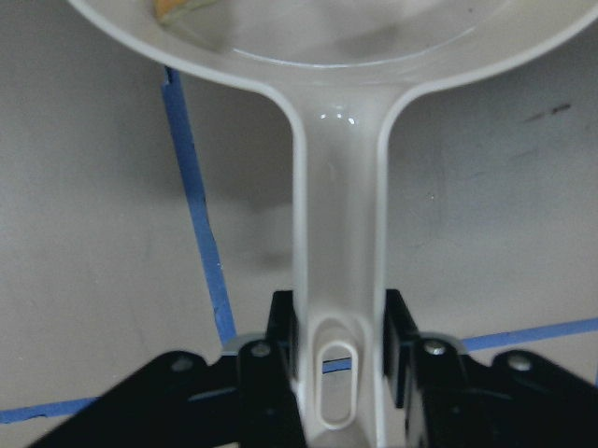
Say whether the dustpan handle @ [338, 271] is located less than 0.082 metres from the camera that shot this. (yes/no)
No
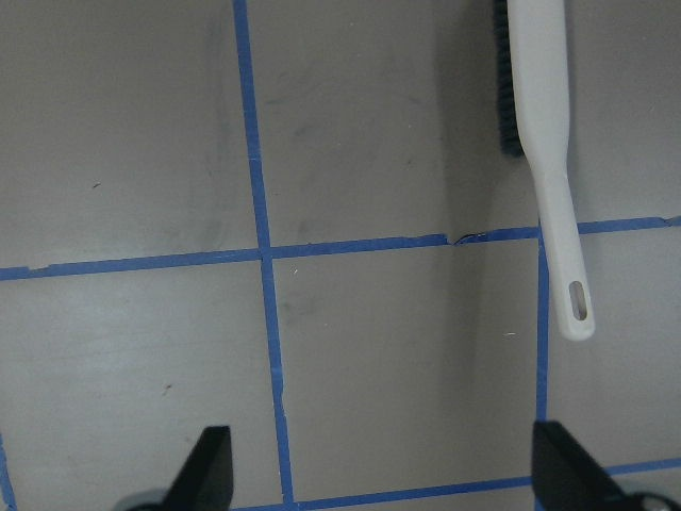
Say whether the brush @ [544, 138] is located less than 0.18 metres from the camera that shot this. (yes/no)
No
